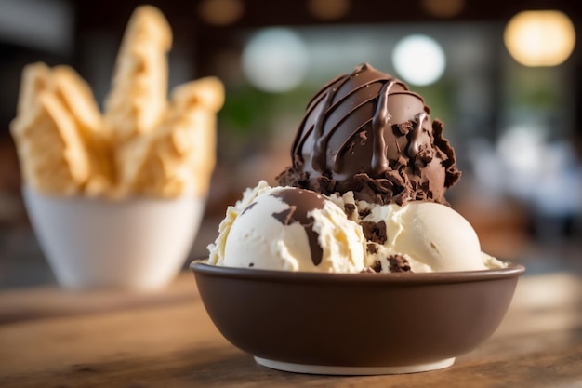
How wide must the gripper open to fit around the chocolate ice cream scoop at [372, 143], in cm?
6.6

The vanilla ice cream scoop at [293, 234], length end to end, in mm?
55

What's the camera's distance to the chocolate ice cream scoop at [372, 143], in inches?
19.7

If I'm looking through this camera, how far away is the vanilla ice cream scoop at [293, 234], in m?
0.463

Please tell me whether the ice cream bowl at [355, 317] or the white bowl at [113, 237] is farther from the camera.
white bowl

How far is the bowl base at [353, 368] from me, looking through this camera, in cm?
46.5

